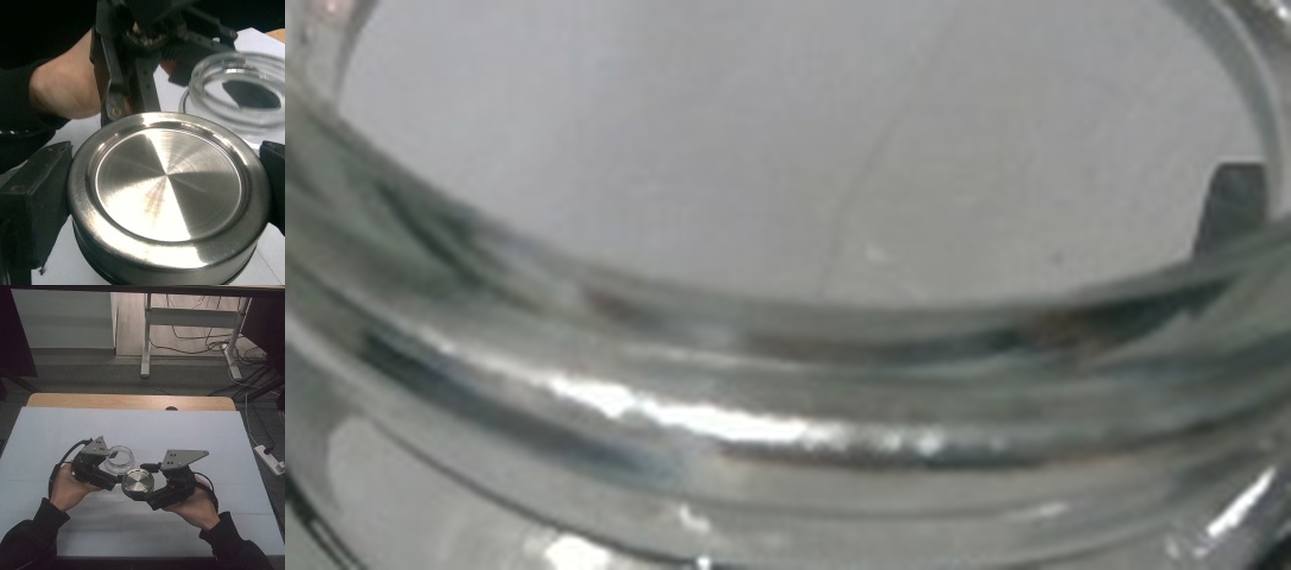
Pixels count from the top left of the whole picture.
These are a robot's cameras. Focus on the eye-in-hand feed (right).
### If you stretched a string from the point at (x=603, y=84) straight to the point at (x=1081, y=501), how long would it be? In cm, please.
21.2 cm.

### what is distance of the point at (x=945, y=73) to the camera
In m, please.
0.283 m.

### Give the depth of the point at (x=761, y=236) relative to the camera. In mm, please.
253 mm.

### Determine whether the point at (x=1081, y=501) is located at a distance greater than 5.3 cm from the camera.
Yes.

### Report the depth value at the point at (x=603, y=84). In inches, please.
10.6 in.

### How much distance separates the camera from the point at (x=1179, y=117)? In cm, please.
28.0 cm.

